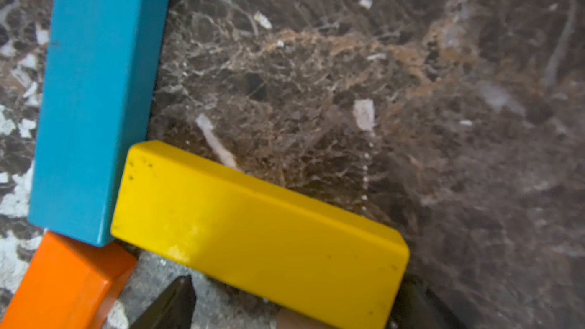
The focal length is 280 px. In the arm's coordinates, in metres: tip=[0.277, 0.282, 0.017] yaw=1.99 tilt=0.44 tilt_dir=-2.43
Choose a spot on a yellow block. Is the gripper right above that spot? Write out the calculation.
Yellow block: at (295, 250)
Spot straight below the gripper: (296, 292)
Gap right in the picture ≈ 0.001 m
Gap up in the picture ≈ 0.017 m
Picture right, in the arm's axes = (cos(yaw), sin(yaw)) = (cos(1.99), sin(1.99)) = (-0.407, 0.913)
Picture up, in the arm's axes = (-sin(yaw), cos(yaw)) = (-0.913, -0.407)
Move = gap right * picture right + gap up * picture up = 0.001 * (-0.407, 0.913) + 0.017 * (-0.913, -0.407) = (-0.016, -0.006) m
New position = tip + move = (0.277, 0.282) + (-0.016, -0.006) = (0.261, 0.276) m
Distance to move = sqrt((-0.016)^2 + (-0.006)^2) = 0.017 m
Lined up (within 0.02 m)? 0.017 < 0.02, so yes
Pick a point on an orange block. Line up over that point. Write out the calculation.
Orange block: at (75, 278)
Spot straight below the gripper: (296, 292)
Gap right in the picture ≈ -0.075 m
Gap up in the picture ≈ 0.003 m
Picture right, in the arm's axes = (cos(yaw), sin(yaw)) = (cos(1.99), sin(1.99)) = (-0.407, 0.913)
Picture up, in the arm's axes = (-sin(yaw), cos(yaw)) = (-0.913, -0.407)
Move = gap right * picture right + gap up * picture up = -0.075 * (-0.407, 0.913) + 0.003 * (-0.913, -0.407) = (0.028, -0.070) m
New position = tip + move = (0.277, 0.282) + (0.028, -0.070) = (0.305, 0.212) m
Distance to move = sqrt(0.028^2 + (-0.070)^2) = 0.075 m
Lined up to begin with (within 0.02 m)? 0.075 >= 0.02, so no
